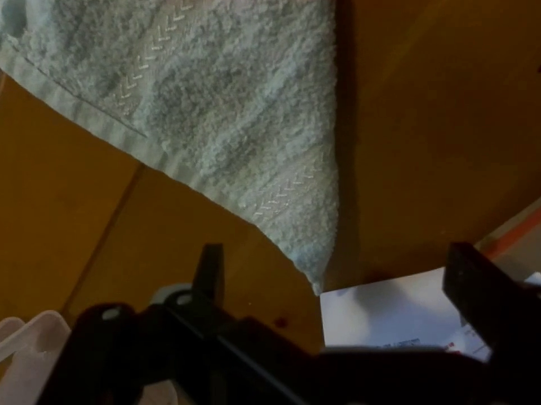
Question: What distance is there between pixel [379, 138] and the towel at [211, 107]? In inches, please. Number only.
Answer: 3.4

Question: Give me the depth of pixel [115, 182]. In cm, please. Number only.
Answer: 23.7

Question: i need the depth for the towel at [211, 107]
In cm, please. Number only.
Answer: 21.0

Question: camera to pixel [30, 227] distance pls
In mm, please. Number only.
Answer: 258

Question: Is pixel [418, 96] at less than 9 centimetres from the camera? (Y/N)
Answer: N

